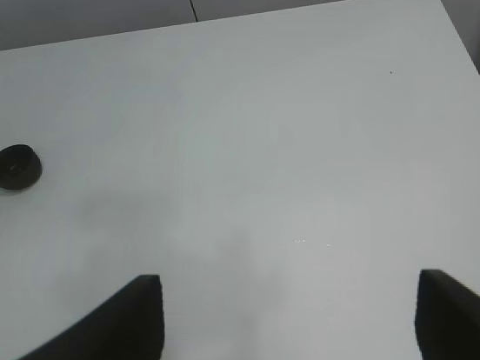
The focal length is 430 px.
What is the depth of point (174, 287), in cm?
37.2
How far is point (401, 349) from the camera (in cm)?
9.8
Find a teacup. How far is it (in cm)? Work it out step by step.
Position in the image: (17, 166)
Endpoints: (21, 144), (21, 190)
Size in pixels = 190 − 144 = 46 px
Actual size ≈ 4.9 cm
Depth = focal length × actual size / size in pixels = 430 × 4.9 / 46 = 45.8 cm
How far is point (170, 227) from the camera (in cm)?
40.5
